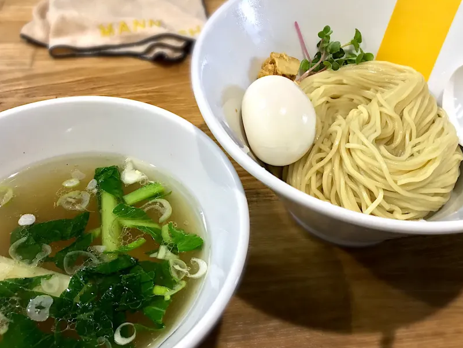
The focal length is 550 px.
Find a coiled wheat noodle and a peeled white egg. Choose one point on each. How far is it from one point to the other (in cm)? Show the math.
Coiled wheat noodle: pixel (378, 142), depth: about 34.8 cm
Peeled white egg: pixel (277, 120), depth: about 30.5 cm
Difference across the image: about 6.7 cm
Depth difference = 34.8 - 30.5 = 4.3 cm
Total distance = sqrt(difference across the image^2 + depth difference^2) = sqrt(6.7^2 + 4.3^2) = 8.0 cm
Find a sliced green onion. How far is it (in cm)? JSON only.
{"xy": [36, 259], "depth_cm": 31.6}
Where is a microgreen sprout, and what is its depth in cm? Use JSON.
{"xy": [332, 53], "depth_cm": 36.6}
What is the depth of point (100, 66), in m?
0.432
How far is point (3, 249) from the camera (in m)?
0.321
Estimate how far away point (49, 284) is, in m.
0.304
